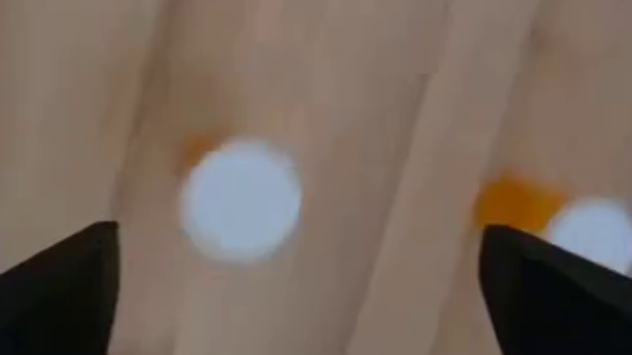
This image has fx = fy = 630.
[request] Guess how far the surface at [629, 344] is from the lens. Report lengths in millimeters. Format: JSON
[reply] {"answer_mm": 76}
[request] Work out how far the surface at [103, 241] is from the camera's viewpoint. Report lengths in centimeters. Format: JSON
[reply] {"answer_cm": 9.6}
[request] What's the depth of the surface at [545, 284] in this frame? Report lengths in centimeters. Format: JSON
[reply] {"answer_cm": 9.2}
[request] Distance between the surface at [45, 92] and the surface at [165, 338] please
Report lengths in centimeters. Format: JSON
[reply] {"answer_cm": 13.3}
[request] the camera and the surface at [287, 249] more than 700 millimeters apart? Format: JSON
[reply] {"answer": false}
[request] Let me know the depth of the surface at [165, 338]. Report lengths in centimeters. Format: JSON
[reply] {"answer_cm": 30.9}
